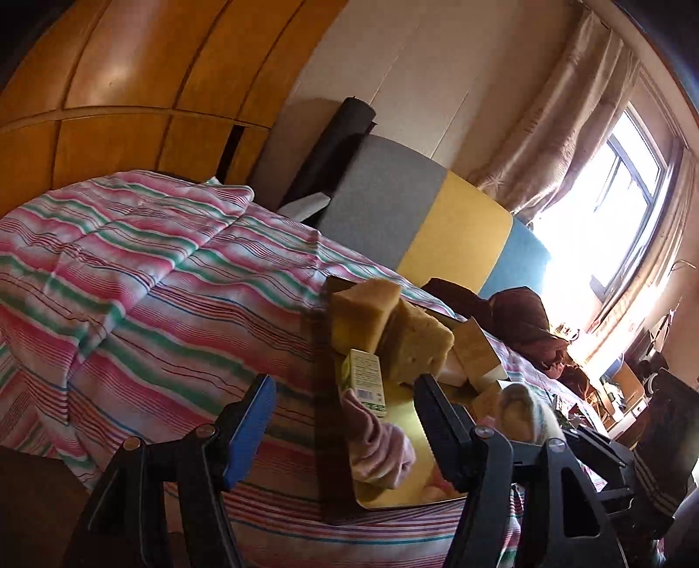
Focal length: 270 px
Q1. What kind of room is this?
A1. A bedroom

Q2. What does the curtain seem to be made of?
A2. It seems to be made of fabric.

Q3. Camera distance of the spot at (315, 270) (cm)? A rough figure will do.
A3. about 42 centimeters

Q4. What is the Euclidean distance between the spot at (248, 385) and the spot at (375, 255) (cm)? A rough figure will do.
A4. about 93 centimeters

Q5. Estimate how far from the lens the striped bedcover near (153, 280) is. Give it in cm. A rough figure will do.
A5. about 24 centimeters

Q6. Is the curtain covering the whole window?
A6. No, it's partly open

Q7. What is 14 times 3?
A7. 42

